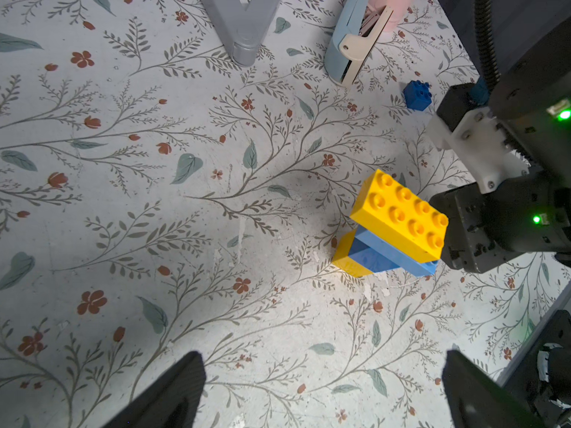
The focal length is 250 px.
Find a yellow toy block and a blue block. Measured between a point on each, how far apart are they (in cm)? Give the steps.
Yellow toy block: pixel (390, 211), depth ~ 16.0 cm
Blue block: pixel (380, 245), depth ~ 17.8 cm
Gap in the image plane ~ 2.2 cm
Depth gap = 17.8 - 16.0 = 1.8 cm
Total distance = sqrt(gap in the image plane**2 + depth gap**2) = sqrt(2.2**2 + 1.8**2) = 2.8 cm
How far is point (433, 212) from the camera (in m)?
0.17
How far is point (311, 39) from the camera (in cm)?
34.1
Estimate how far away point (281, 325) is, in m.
0.23
